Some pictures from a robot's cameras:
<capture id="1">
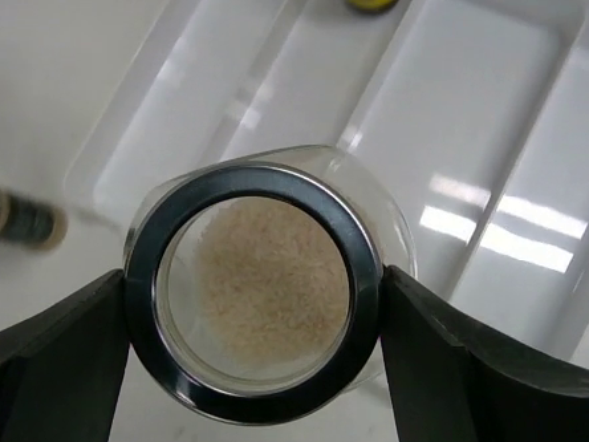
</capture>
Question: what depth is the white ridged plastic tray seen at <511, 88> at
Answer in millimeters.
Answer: 354

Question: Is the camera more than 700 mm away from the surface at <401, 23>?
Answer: Nope

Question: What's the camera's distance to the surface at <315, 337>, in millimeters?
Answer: 139

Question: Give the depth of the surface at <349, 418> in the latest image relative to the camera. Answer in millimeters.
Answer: 333

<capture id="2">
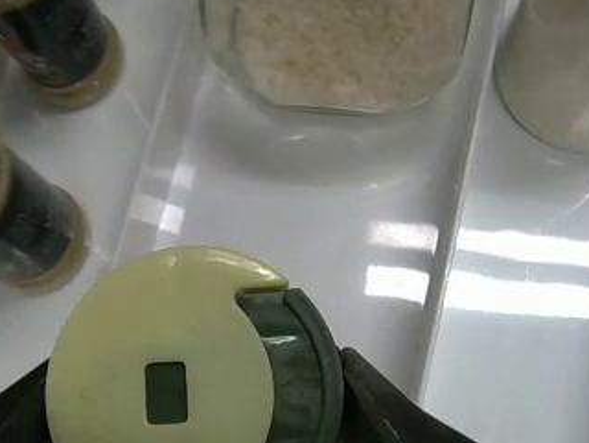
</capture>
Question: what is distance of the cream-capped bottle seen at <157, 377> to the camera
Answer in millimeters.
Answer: 107

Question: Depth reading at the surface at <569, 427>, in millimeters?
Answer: 238

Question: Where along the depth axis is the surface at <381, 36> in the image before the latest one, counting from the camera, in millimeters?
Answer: 374

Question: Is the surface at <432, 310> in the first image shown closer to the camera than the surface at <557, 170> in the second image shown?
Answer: Yep

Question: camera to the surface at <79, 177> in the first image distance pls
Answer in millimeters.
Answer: 379

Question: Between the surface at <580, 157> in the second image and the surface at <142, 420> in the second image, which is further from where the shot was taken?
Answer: surface at <580, 157> in the second image

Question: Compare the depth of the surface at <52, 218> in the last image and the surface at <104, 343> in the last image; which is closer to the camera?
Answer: surface at <104, 343> in the last image

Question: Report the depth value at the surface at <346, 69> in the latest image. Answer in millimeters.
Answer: 239

